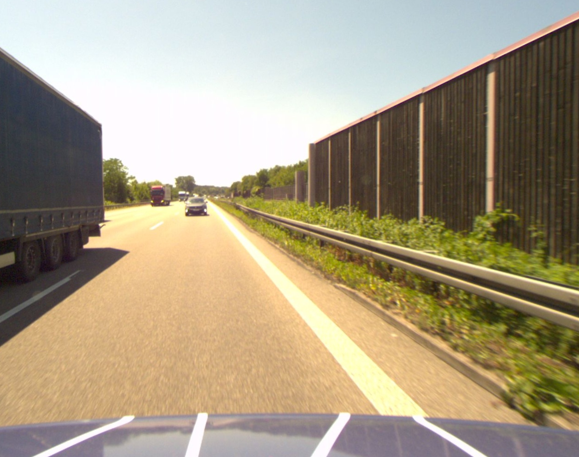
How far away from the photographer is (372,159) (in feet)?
36.0

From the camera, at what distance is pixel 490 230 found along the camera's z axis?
6.86 m

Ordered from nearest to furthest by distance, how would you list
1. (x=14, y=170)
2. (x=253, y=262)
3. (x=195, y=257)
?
(x=14, y=170) < (x=253, y=262) < (x=195, y=257)

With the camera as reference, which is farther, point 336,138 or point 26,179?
point 336,138

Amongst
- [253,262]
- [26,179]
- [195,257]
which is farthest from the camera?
[195,257]

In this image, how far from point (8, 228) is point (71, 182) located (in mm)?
3524

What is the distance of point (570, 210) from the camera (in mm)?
5555

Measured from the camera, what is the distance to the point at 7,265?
6.25 meters

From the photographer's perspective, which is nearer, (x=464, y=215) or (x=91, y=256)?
(x=464, y=215)

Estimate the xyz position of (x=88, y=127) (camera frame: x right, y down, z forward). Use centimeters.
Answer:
(-577, -289, 1095)

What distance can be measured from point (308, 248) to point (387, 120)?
3.93 metres

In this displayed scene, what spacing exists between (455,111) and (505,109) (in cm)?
121

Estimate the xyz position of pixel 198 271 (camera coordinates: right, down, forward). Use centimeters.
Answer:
(-209, 97, 912)

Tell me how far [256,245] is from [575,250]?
942 cm

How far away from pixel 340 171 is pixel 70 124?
7962mm

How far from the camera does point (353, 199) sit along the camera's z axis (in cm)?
1235

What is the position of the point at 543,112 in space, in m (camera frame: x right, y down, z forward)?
(2.97, -1.44, 5.80)

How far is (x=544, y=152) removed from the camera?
590 centimetres

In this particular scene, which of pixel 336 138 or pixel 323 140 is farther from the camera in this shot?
pixel 323 140

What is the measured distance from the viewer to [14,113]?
6.40 meters

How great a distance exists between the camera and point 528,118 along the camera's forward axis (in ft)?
20.1

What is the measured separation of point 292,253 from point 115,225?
16334 millimetres

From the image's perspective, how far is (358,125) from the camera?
11.8 m
